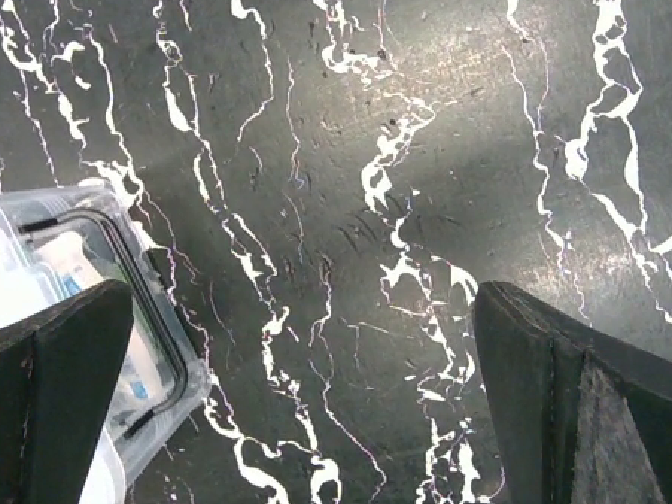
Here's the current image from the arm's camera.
How far is the spot at (227, 488) from where the picture was taken? A rough figure will do. Write numbers in words. Fifteen inches.
Check: the spot at (665, 254) nearer than 8.6 inches to camera? Write 1 for yes and 0 for no. 0
How far back from the lens is the spot at (547, 349)? A rough figure will do. Write numbers in words. Four inches.
The spot at (8, 6) to the spot at (607, 200), how far? A rough figure will do. Write numbers in words. Fifteen inches.
Which is farther from the spot the photo was taken from, the spot at (262, 298) or the spot at (607, 200)? The spot at (262, 298).
What's the depth of the spot at (8, 6) in this frame? A rough figure will do. Write numbers in words. Fourteen inches.
